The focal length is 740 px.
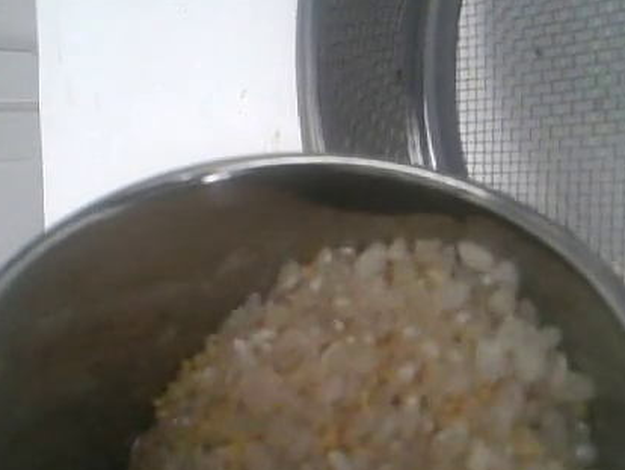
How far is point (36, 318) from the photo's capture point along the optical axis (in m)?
0.095

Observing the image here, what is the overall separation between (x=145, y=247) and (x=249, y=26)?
7.48 inches

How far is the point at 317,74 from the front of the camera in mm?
168

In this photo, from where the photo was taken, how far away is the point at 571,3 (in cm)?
17.5

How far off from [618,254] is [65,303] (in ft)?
0.409

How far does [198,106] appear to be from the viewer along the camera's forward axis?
30.7 cm

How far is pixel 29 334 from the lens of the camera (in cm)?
9.4

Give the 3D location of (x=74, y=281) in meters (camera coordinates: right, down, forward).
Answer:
(-0.032, 0.006, 0.099)

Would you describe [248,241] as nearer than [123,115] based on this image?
Yes

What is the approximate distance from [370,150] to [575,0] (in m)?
0.057

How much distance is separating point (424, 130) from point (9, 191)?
78.3 cm

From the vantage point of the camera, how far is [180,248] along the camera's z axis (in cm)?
10.8

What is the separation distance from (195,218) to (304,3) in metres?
0.079

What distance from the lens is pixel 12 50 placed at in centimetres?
85.0

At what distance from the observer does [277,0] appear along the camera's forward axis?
0.264m

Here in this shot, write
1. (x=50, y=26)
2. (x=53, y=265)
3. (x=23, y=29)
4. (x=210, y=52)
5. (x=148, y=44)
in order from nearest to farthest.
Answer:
1. (x=53, y=265)
2. (x=210, y=52)
3. (x=148, y=44)
4. (x=50, y=26)
5. (x=23, y=29)

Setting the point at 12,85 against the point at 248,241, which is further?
the point at 12,85

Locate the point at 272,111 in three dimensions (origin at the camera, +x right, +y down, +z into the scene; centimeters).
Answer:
(-1.5, -4.5, 27.2)

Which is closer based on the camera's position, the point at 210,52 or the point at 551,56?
the point at 551,56

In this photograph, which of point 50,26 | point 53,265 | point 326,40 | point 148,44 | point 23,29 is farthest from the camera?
point 23,29

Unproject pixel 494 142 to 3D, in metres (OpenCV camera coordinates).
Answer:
(0.046, -0.023, 0.191)

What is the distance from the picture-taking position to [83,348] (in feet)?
0.338

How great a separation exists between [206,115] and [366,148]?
0.144m
